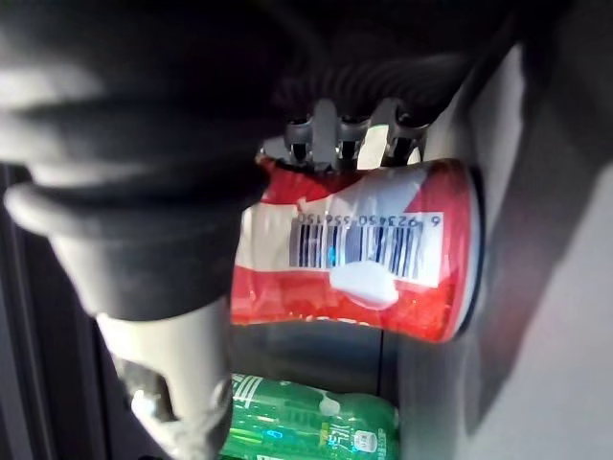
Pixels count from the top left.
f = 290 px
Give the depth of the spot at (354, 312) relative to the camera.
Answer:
86 mm
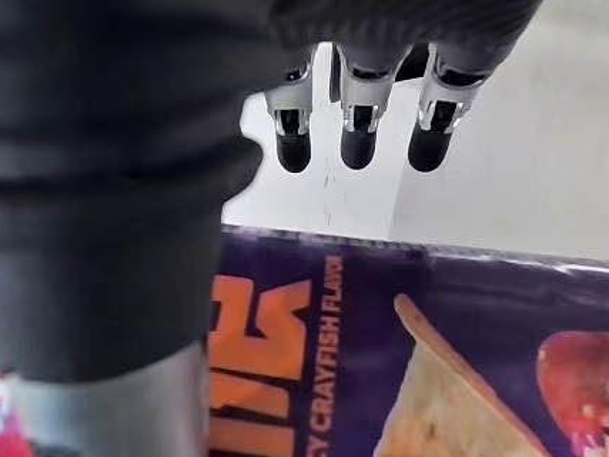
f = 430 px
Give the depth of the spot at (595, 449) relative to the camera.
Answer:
84 mm
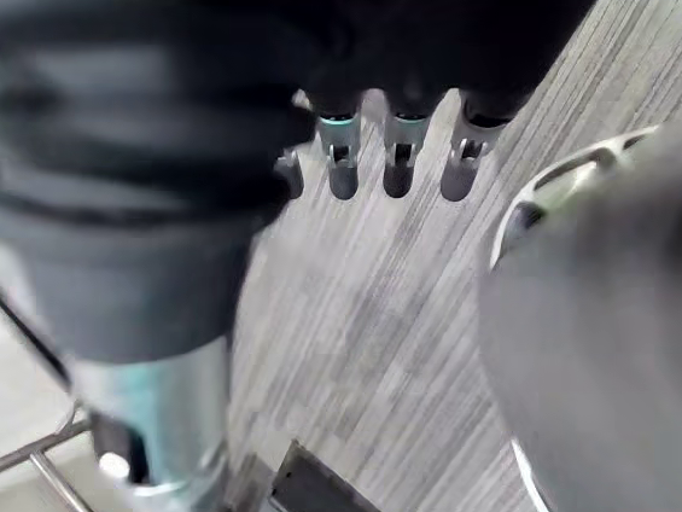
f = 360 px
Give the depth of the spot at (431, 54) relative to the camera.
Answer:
68 mm
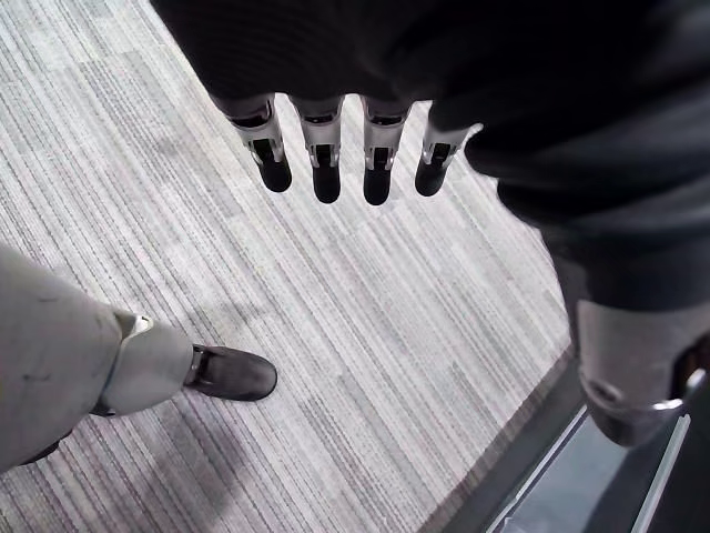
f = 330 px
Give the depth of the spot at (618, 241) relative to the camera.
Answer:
64 mm
